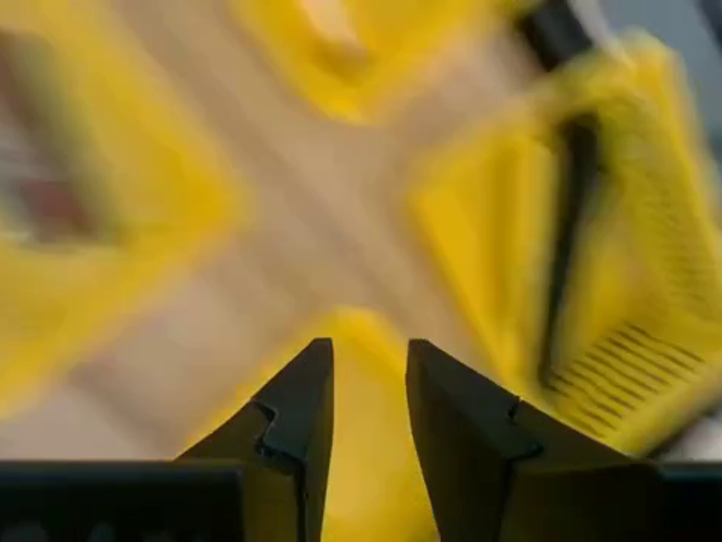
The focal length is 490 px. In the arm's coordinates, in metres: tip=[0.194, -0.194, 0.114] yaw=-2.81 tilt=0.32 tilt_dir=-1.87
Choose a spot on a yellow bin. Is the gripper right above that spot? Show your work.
Yellow bin: pixel (658, 337)
Going straight down, the gripper lands at: (303, 287)
Error right in the image ≈ 0.180 m
Error up in the image ≈ -0.029 m
Image right, in the arm's axes = (cos(yaw), sin(yaw)) = (cos(-2.81), sin(-2.81)) = (-0.946, -0.326)
Image up, in the arm's axes = (-sin(yaw), cos(yaw)) = (0.326, -0.946)
Move = error right × image right + error up × image up = 0.180 × (-0.946, -0.326) + (-0.029) × (0.326, -0.946) = (-0.180, -0.031) m
New position = tip + move = (0.194, -0.194) + (-0.180, -0.031) = (0.014, -0.225) m
Distance to move = √((-0.180)² + (-0.031)²) = 0.183 m
Lined up (within 0.02 m)? 0.183 ≥ 0.02, so no
